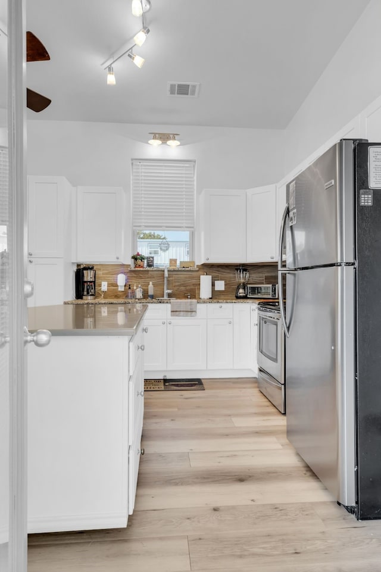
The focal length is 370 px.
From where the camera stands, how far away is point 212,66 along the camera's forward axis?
136 inches

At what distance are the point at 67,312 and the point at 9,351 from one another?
57.4 inches

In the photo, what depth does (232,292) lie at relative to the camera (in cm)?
484

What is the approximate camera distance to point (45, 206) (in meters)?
3.99

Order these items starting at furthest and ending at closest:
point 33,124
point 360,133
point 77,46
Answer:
point 33,124
point 77,46
point 360,133

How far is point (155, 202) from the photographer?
4879 mm

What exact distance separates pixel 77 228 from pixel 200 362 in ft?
6.92

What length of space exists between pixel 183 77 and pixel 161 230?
187cm

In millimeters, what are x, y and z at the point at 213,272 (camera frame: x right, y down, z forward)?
(301, -180, 4824)

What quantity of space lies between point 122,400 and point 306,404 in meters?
1.10

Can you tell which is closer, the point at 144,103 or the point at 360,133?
the point at 360,133

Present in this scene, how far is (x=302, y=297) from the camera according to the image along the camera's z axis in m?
2.14

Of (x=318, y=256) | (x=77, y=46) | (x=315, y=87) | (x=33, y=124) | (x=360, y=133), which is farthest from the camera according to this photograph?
(x=33, y=124)

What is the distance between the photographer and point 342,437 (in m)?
1.73

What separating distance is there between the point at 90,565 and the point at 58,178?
357 centimetres

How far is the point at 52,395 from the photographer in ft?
4.99

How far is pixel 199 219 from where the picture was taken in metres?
4.76

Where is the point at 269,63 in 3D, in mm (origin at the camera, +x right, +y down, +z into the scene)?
(735, -2075, 3422)

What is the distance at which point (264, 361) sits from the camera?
11.9 ft

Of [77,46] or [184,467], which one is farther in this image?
[77,46]

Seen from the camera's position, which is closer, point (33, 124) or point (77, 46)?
point (77, 46)

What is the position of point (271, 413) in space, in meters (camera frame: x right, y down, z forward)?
(0.68, 1.07, 3.08)

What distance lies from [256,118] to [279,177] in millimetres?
823
